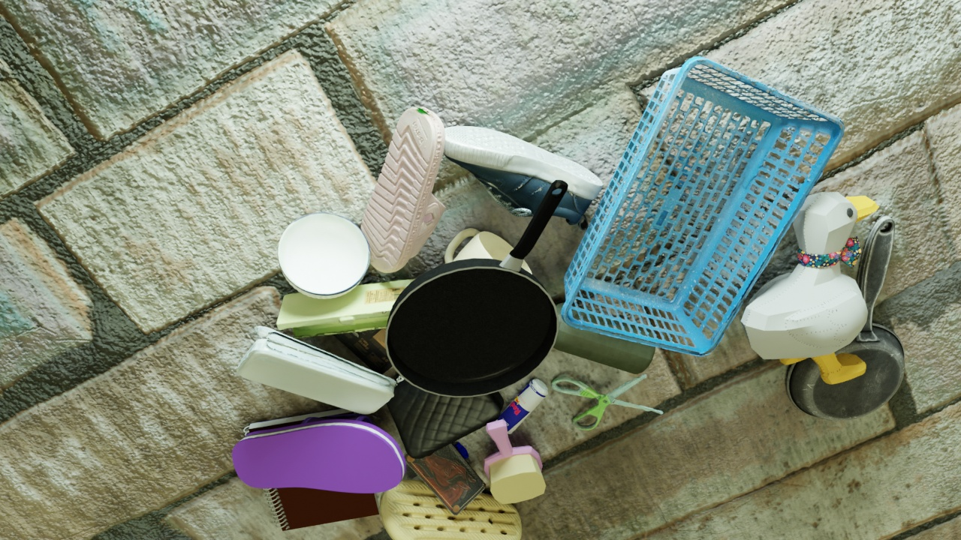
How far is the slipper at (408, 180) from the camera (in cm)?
88.2
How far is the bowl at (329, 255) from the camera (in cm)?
91.7
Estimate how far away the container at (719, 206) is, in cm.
90.6
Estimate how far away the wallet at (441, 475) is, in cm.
107.6
